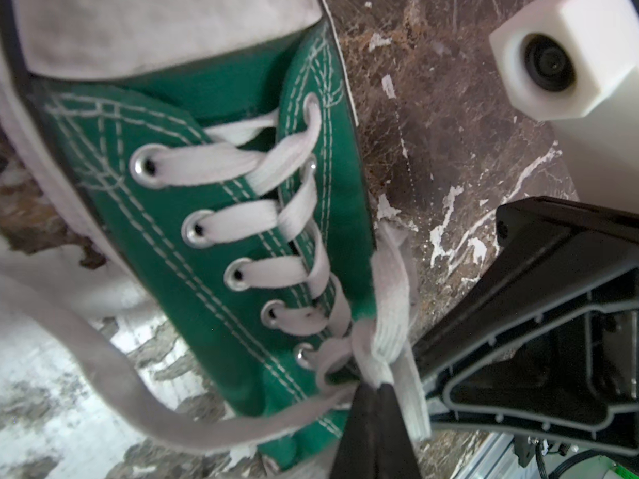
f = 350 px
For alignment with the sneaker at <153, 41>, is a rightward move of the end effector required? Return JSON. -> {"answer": false}
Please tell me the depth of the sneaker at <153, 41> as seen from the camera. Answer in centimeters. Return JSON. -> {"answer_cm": 7.3}
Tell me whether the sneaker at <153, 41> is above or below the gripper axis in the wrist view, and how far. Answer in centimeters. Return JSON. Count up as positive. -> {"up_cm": 8.4}
